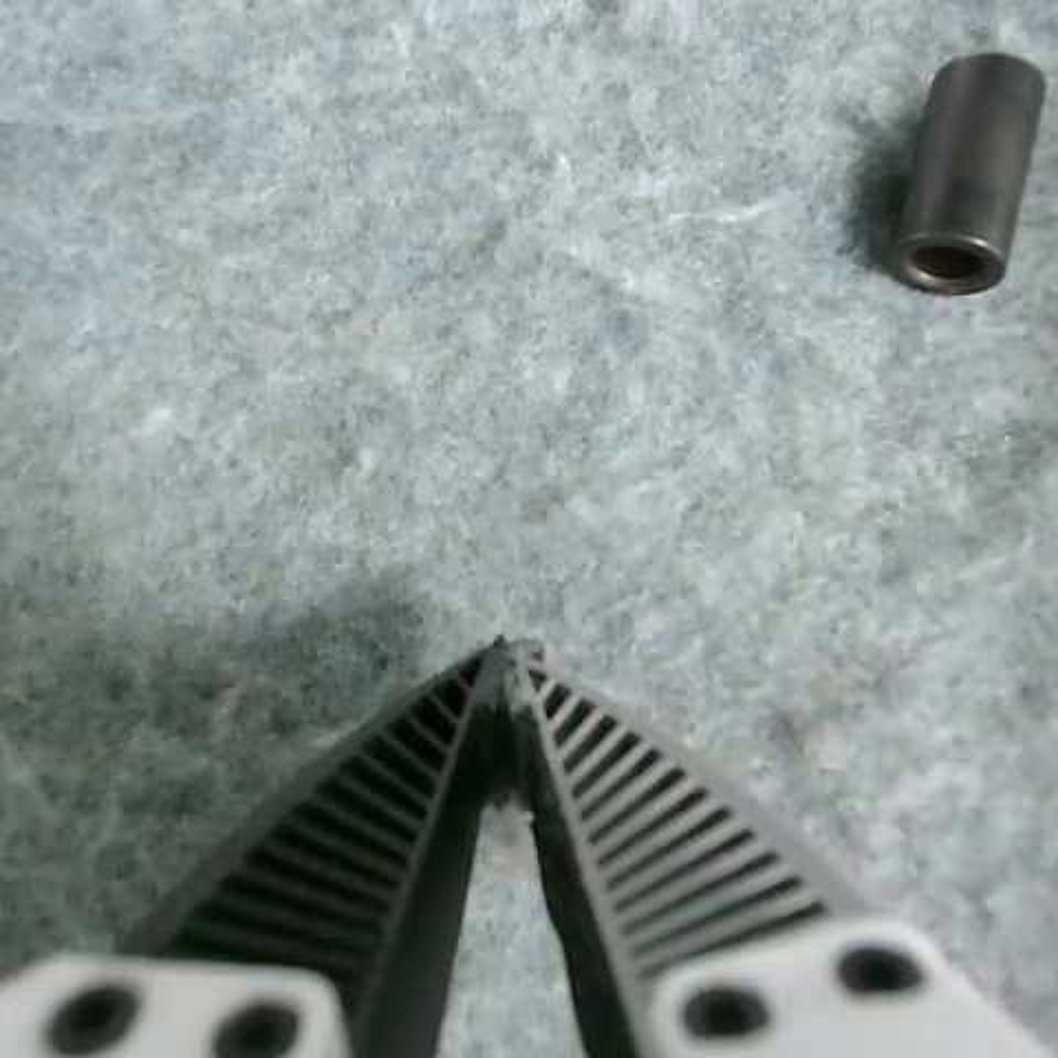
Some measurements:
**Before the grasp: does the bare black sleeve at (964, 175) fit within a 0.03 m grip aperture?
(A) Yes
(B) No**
A

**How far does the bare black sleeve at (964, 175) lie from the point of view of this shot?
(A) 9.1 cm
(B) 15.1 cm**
B

